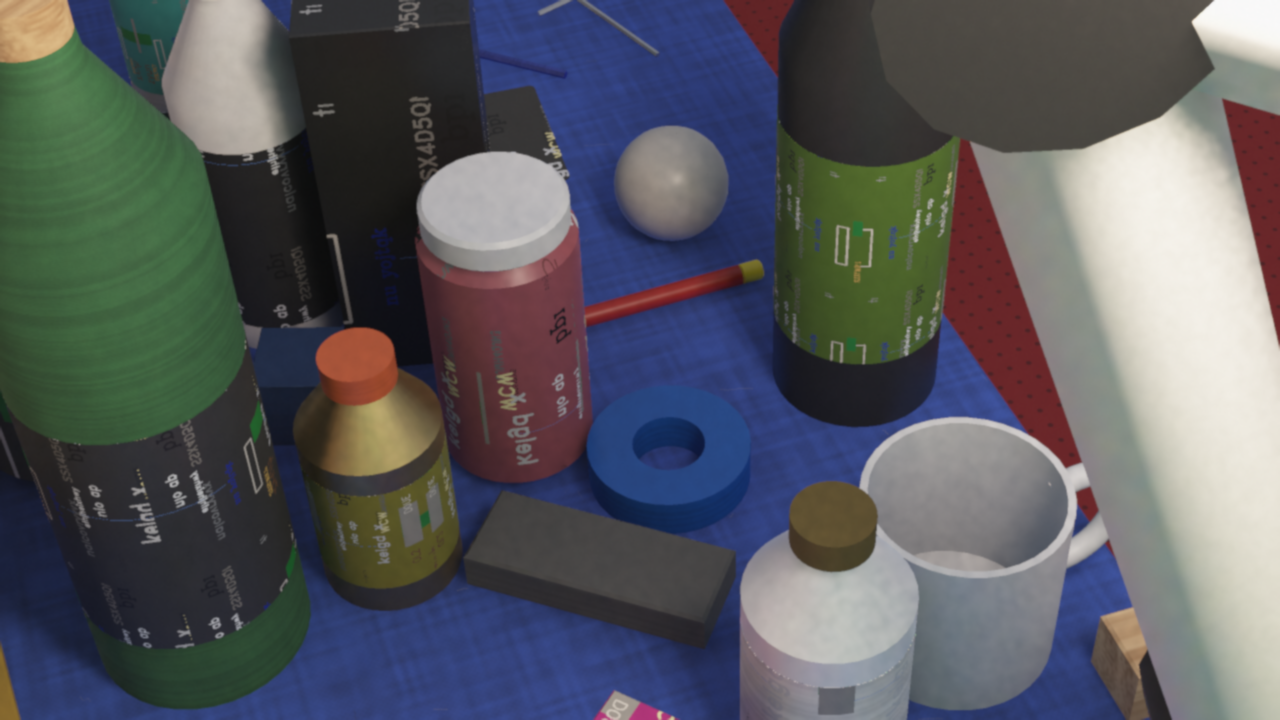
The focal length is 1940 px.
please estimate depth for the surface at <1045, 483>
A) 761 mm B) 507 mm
A)
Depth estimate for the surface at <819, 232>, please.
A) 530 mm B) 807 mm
B)
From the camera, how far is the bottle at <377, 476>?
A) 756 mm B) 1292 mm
A)
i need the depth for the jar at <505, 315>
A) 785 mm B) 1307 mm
A)
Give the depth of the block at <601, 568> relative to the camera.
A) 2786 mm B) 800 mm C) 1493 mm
B)
